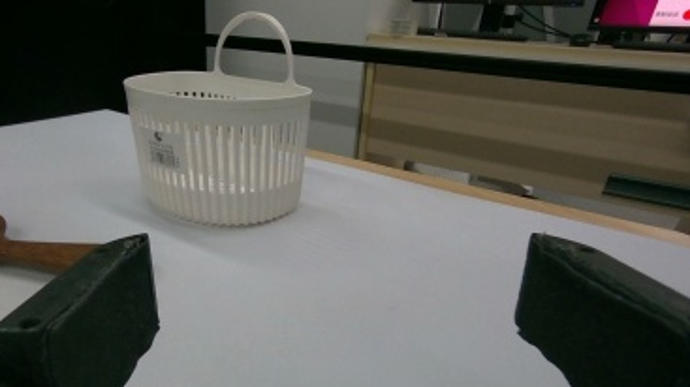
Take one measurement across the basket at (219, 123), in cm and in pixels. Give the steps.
Actual span ~ 13.9 cm
Edges: (136, 139), (309, 107)
Apparent span = sqrt((309 - 136)**2 + (139 - 107)**2) = 176 px
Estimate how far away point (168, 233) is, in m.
0.314
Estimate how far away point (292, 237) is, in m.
0.321
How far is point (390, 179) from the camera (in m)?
0.452
